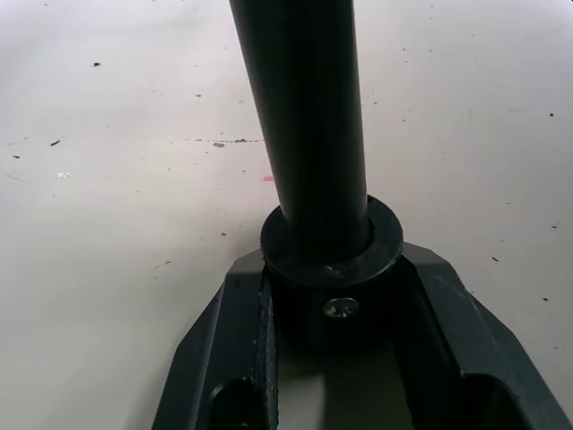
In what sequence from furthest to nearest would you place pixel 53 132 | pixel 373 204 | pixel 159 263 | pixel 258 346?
pixel 53 132 > pixel 159 263 > pixel 373 204 > pixel 258 346

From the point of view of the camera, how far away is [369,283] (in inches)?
2.77

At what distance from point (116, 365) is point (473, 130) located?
0.14 metres

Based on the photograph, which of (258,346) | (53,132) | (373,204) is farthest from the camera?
(53,132)

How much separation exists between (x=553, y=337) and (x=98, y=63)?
0.22m

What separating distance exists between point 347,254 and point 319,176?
0.02 metres

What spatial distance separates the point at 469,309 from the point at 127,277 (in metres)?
0.09

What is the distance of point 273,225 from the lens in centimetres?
8.1

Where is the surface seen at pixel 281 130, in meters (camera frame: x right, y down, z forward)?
(-0.001, -0.013, 0.061)

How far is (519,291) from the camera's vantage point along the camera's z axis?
3.91 inches

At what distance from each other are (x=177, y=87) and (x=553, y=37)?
6.74 inches

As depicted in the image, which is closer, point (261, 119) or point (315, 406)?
point (261, 119)

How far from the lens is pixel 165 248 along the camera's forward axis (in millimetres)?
121

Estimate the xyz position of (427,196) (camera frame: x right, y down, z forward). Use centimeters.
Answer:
(4.4, -0.6, 12.5)

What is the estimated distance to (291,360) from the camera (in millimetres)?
91

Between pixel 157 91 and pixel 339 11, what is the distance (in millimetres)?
141

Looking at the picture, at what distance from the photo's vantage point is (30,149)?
0.16 metres

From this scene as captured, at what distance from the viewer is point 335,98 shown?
0.06 meters

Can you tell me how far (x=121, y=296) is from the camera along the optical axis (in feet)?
0.37

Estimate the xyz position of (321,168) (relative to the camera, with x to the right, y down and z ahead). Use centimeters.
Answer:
(0.6, -0.7, 6.3)

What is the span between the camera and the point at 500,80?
0.16 meters

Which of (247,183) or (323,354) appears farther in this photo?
(247,183)
